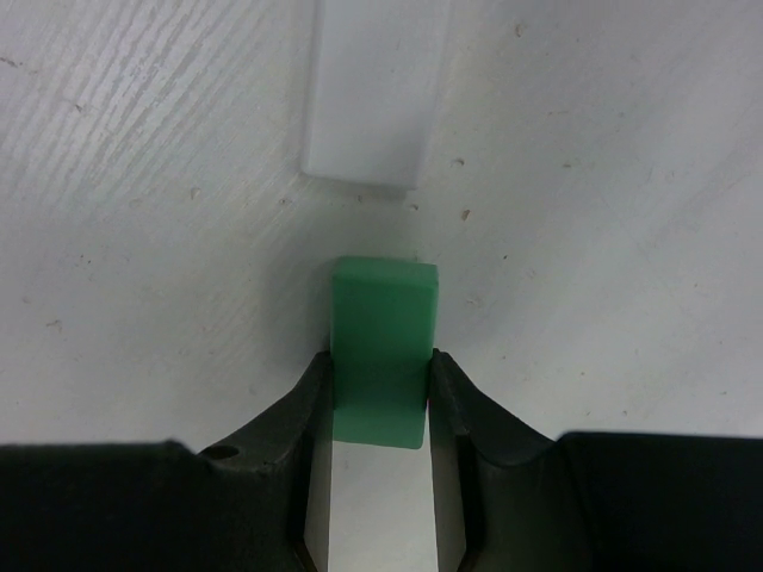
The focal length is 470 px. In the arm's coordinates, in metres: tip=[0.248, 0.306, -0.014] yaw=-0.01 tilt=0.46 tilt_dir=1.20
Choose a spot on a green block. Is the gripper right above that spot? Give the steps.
Green block: at (385, 298)
Where the gripper would land: (386, 349)
Gap right in the picture ≈ -0.001 m
Gap up in the picture ≈ 0.023 m
Picture right, in the arm's axes = (cos(yaw), sin(yaw)) = (cos(-0.01), sin(-0.01)) = (1.000, -0.010)
Picture up, in the arm's axes = (-sin(yaw), cos(yaw)) = (0.010, 1.000)
Move = gap right · picture right + gap up · picture up = -0.001 · (1.000, -0.010) + 0.023 · (0.010, 1.000) = (-0.001, 0.023) m
New position = tip + move = (0.248, 0.306) + (-0.001, 0.023) = (0.247, 0.329) m
Distance to move = √((-0.001)² + 0.023²) = 0.023 m
Lined up (within 0.02 m)? 0.023 ≥ 0.02, so no
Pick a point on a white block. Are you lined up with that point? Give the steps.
White block: at (377, 50)
Where the gripper would land: (386, 349)
Gap right in the picture ≈ -0.001 m
Gap up in the picture ≈ 0.085 m
Picture right, in the arm's axes = (cos(yaw), sin(yaw)) = (cos(-0.01), sin(-0.01)) = (1.000, -0.010)
Picture up, in the arm's axes = (-sin(yaw), cos(yaw)) = (0.010, 1.000)
Move = gap right · picture right + gap up · picture up = -0.001 · (1.000, -0.010) + 0.085 · (0.010, 1.000) = (0.000, 0.085) m
New position = tip + move = (0.248, 0.306) + (0.000, 0.085) = (0.248, 0.391) m
Distance to move = √(0.000² + 0.085²) = 0.085 m
Lined up (within 0.02 m)? 0.085 ≥ 0.02, so no
